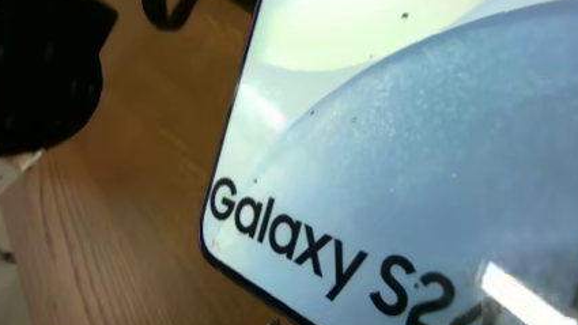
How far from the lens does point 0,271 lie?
2315mm

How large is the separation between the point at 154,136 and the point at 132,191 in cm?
8.1

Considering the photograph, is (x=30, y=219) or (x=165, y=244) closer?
(x=165, y=244)

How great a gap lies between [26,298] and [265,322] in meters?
0.344

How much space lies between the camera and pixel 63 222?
0.592 metres

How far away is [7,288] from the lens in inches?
86.90

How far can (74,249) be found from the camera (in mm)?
550

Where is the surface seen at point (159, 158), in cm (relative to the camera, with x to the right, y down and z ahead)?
(-15.9, -0.4, 56.5)

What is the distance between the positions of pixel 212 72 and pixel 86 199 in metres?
0.234

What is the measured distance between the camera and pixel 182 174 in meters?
0.525

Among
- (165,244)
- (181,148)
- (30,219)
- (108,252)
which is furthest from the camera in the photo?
(30,219)

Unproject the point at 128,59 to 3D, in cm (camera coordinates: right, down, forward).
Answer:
(-26.0, -16.8, 75.7)

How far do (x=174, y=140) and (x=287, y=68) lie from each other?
1.614 ft

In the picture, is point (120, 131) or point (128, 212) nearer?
point (128, 212)

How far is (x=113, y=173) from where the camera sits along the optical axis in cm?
59.5

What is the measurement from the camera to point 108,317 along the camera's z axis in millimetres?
459

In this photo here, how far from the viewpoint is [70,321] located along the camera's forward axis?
48.4 cm
